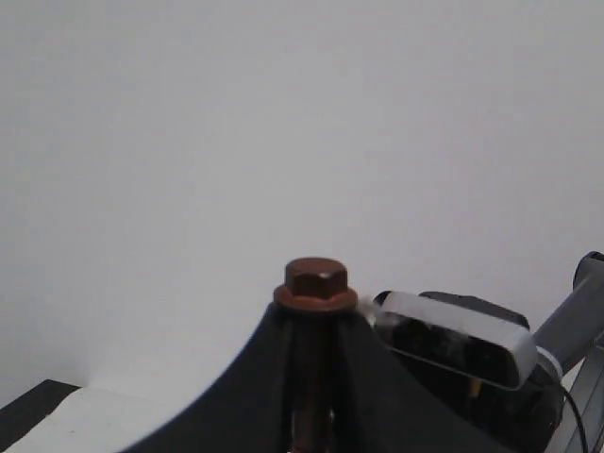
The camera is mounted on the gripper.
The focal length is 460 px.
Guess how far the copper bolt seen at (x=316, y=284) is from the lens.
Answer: 10.7 cm
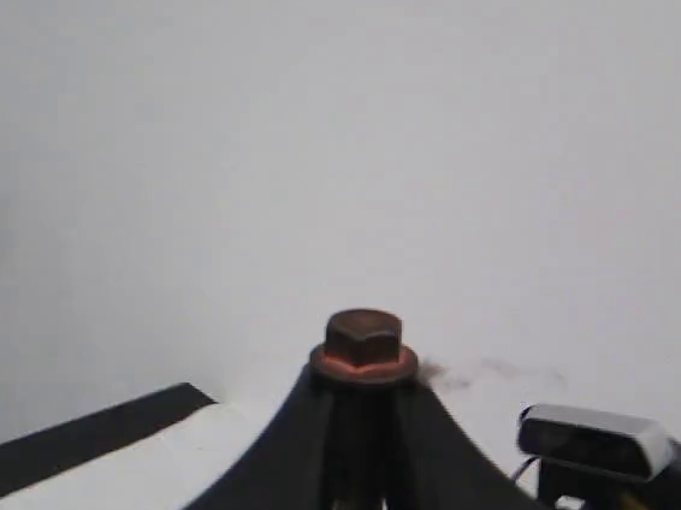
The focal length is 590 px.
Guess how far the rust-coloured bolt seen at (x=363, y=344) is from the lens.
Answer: 10.3 cm
